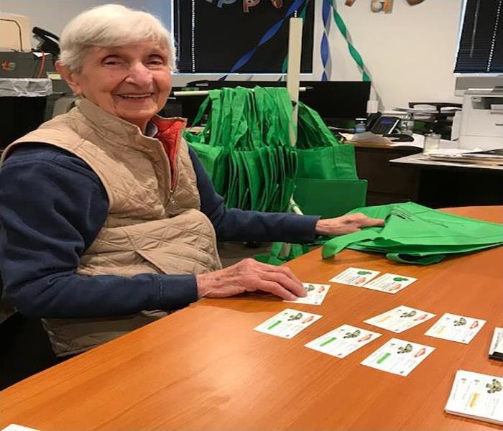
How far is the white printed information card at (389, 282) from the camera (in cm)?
118.4
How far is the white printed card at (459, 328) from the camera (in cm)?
97.8
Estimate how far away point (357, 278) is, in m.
1.216
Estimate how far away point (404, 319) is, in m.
1.010
